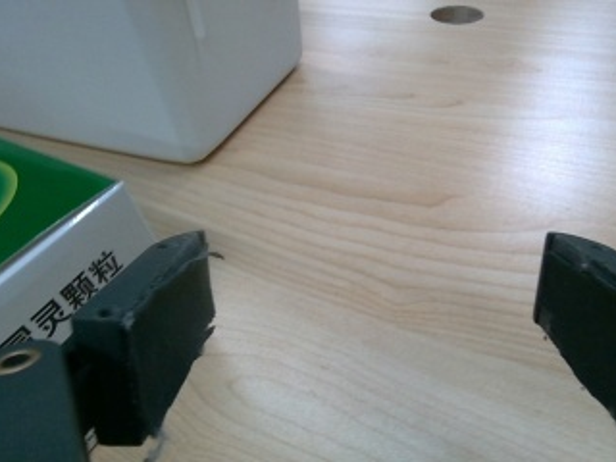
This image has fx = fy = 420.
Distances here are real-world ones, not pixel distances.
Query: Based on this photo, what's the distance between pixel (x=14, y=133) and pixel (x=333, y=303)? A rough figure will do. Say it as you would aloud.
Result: Twenty-seven centimetres
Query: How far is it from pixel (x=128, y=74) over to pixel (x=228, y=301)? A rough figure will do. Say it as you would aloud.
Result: Thirteen centimetres
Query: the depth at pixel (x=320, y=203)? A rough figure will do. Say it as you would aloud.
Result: Twenty-two centimetres
